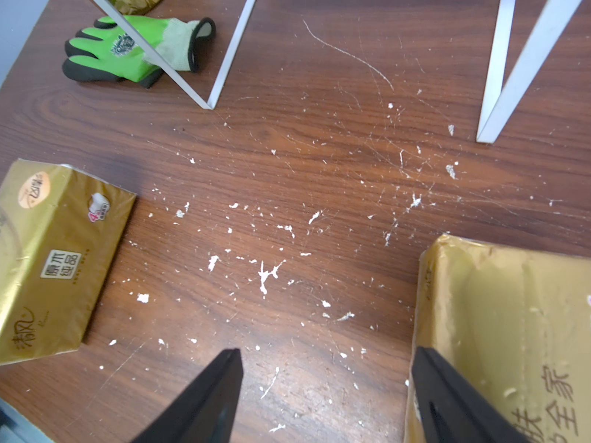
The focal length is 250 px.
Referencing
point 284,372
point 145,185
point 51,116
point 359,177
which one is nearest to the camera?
point 284,372

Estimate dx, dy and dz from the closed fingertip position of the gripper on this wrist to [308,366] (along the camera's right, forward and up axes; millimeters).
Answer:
(-2, 107, -59)

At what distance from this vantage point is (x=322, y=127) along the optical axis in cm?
25.5

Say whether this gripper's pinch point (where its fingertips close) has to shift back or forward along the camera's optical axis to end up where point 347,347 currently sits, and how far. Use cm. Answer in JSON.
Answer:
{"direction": "forward", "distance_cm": 10.1}

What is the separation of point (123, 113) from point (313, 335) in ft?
1.250

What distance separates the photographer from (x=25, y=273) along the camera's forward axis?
0.229 m

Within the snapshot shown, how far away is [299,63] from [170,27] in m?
0.188

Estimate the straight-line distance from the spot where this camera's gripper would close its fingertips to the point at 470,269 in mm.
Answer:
82

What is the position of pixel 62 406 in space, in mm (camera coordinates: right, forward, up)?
(-236, 273, -176)

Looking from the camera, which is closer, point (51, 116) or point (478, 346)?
point (478, 346)

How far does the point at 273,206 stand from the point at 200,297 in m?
0.110

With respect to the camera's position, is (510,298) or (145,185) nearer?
(510,298)

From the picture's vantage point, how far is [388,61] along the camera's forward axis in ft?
0.814

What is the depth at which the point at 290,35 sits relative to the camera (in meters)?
0.304

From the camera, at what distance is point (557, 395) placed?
3.60 inches

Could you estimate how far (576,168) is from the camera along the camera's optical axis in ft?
0.553

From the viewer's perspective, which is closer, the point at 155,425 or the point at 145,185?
the point at 155,425

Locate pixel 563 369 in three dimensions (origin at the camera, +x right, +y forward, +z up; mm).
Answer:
(112, 93, -58)

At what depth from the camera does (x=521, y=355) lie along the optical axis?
9.9cm

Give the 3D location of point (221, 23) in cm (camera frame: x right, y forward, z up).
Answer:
(-10.1, 35.7, 25.7)

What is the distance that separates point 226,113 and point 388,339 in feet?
0.926

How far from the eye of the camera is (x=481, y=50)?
0.714 ft

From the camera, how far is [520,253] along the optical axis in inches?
4.36

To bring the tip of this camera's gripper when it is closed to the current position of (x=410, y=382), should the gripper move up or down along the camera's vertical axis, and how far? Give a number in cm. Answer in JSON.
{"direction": "down", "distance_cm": 5.3}

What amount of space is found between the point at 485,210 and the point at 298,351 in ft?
0.605

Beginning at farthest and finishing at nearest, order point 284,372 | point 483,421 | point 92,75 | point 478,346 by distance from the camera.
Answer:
1. point 92,75
2. point 284,372
3. point 478,346
4. point 483,421

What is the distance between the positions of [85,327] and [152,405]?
0.109 meters
